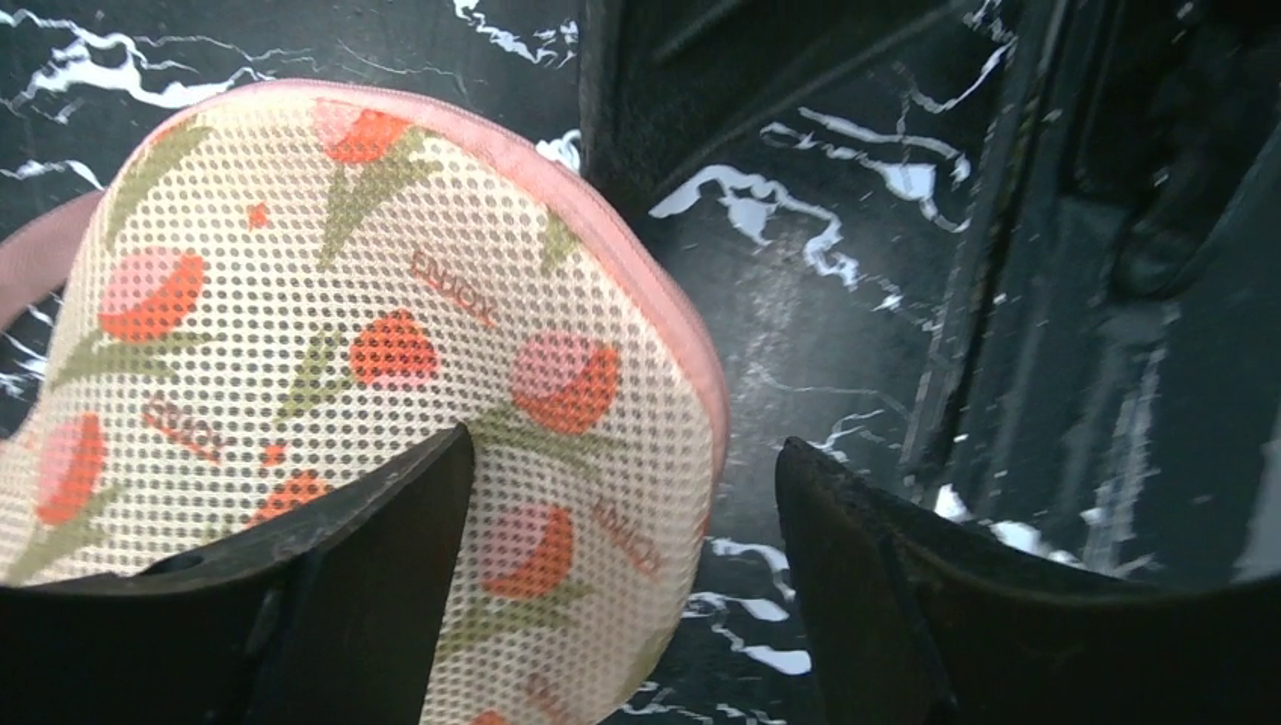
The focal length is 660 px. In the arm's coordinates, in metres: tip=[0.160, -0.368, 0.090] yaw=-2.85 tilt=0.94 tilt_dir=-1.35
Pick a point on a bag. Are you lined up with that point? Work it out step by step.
Bag: pixel (358, 283)
Where the gripper would land, going straight down: (620, 451)
Error right in the image ≈ -0.058 m
Error up in the image ≈ 0.038 m
Image right, in the arm's axes = (cos(yaw), sin(yaw)) = (cos(-2.85), sin(-2.85)) = (-0.958, -0.287)
Image up, in the arm's axes = (-sin(yaw), cos(yaw)) = (0.287, -0.958)
Move = error right × image right + error up × image up = -0.058 × (-0.958, -0.287) + 0.038 × (0.287, -0.958) = (0.066, -0.020) m
New position = tip + move = (0.160, -0.368) + (0.066, -0.020) = (0.226, -0.388) m
Length of the move = √(0.066² + (-0.020)²) = 0.069 m
Lined up (within 0.02 m)? 0.069 ≥ 0.02, so no
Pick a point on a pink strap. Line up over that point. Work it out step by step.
Pink strap: pixel (38, 252)
Where the gripper would land, going straight down: (620, 451)
Error right in the image ≈ -0.191 m
Error up in the image ≈ 0.064 m
Image right, in the arm's axes = (cos(yaw), sin(yaw)) = (cos(-2.85), sin(-2.85)) = (-0.958, -0.287)
Image up, in the arm's axes = (-sin(yaw), cos(yaw)) = (0.287, -0.958)
Move = error right × image right + error up × image up = -0.191 × (-0.958, -0.287) + 0.064 × (0.287, -0.958) = (0.201, -0.006) m
New position = tip + move = (0.160, -0.368) + (0.201, -0.006) = (0.361, -0.374) m
Length of the move = √(0.201² + (-0.006)²) = 0.201 m
Lined up before the move (within 0.02 m)? 0.201 ≥ 0.02, so no
